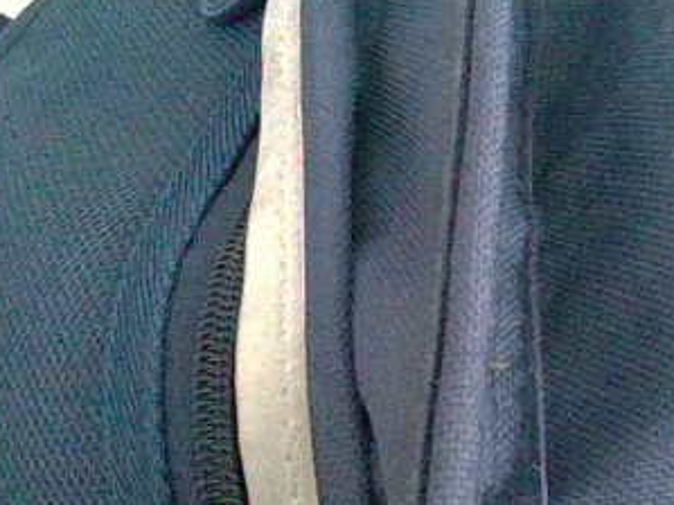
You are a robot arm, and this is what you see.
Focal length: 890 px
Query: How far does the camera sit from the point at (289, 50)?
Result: Somewhere near 121 millimetres.
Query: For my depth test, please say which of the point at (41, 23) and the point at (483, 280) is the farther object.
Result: The point at (41, 23), I'd say.
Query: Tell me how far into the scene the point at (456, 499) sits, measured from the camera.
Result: Estimated at 79 millimetres.
